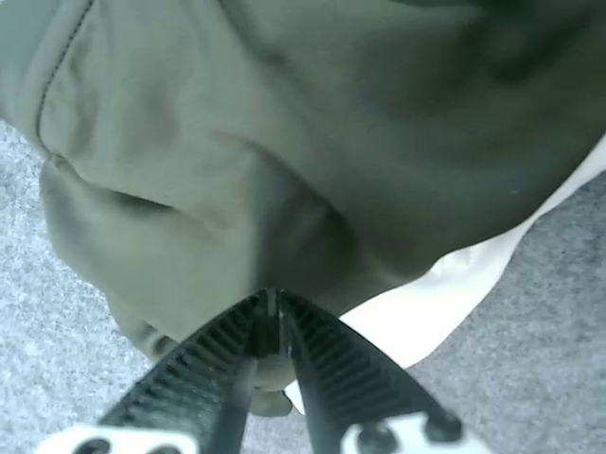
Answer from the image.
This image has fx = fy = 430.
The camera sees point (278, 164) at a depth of 4.3 inches.
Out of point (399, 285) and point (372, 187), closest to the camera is point (372, 187).
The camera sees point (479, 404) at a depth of 7.8 inches.
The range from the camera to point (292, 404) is 8.1 inches.
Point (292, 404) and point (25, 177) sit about 6.8 inches from each other.
